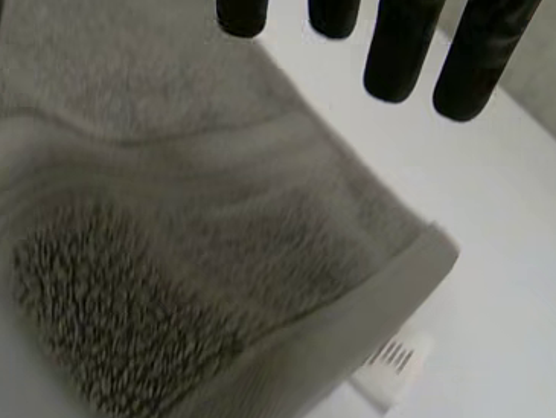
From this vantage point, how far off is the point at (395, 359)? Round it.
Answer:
39 centimeters, roughly.
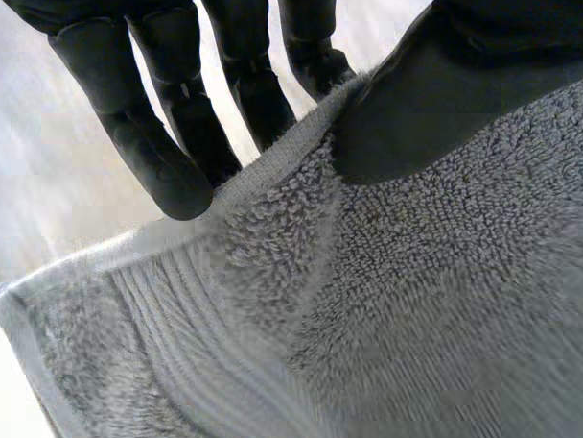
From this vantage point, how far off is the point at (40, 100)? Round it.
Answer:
62 centimeters, roughly.
